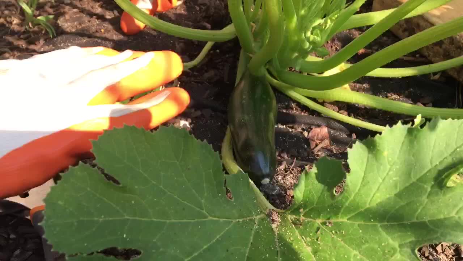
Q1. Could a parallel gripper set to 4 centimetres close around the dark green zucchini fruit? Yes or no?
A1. No.

